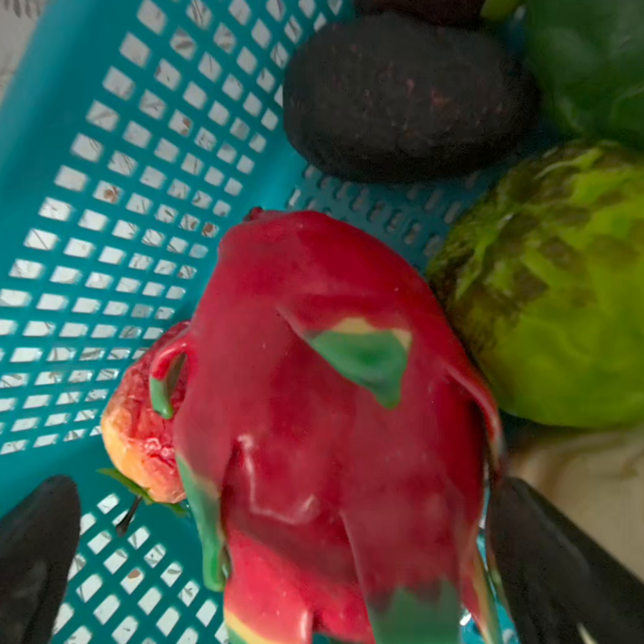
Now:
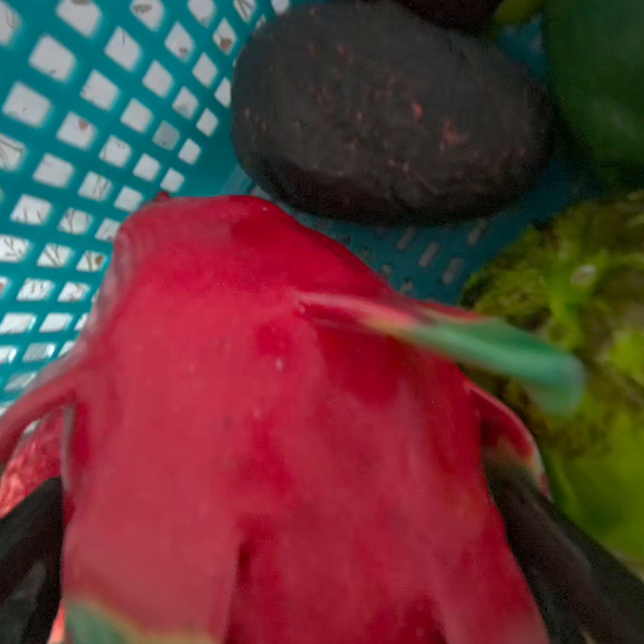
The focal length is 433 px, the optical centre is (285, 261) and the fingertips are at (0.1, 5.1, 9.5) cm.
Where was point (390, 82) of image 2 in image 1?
[389, 67]
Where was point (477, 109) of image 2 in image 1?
[456, 79]
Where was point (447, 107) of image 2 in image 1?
[432, 79]
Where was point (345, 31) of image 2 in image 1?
[356, 36]
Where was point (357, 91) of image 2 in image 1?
[366, 76]
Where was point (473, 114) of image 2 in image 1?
[454, 83]
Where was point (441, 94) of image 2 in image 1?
[428, 71]
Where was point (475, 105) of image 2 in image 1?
[455, 76]
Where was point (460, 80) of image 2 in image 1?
[443, 59]
